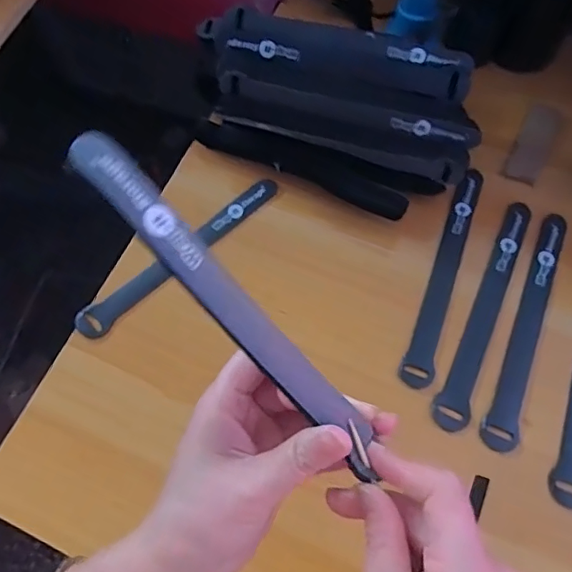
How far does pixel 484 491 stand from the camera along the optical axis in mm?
354

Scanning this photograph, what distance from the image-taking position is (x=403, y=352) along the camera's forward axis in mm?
394

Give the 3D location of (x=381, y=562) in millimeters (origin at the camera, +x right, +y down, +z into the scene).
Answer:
(41, 120, 226)

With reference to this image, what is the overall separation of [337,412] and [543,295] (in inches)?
9.95

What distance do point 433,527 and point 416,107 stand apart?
0.32m

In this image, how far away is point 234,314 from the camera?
226 mm

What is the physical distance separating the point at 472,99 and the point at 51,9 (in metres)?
0.90

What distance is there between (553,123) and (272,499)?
44.8 centimetres

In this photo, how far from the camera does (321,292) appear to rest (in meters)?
0.42

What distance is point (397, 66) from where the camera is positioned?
434 mm

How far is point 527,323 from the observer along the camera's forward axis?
0.40 m

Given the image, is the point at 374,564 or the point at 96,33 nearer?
the point at 374,564

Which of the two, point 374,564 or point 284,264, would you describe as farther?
point 284,264

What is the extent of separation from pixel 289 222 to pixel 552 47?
33.1 cm

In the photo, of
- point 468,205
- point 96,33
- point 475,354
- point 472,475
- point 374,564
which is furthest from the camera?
point 96,33

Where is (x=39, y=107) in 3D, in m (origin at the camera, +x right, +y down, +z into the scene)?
(-0.498, -0.360, 1.052)

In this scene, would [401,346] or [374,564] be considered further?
[401,346]

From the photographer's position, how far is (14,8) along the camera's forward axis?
530mm

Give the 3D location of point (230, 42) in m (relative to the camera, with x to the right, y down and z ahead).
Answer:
(-0.045, -0.198, 0.424)

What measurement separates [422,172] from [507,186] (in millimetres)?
97

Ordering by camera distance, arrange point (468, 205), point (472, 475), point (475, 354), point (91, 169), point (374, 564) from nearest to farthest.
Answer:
1. point (91, 169)
2. point (374, 564)
3. point (472, 475)
4. point (475, 354)
5. point (468, 205)

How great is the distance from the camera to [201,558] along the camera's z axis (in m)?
0.24

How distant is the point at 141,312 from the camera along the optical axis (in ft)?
1.37
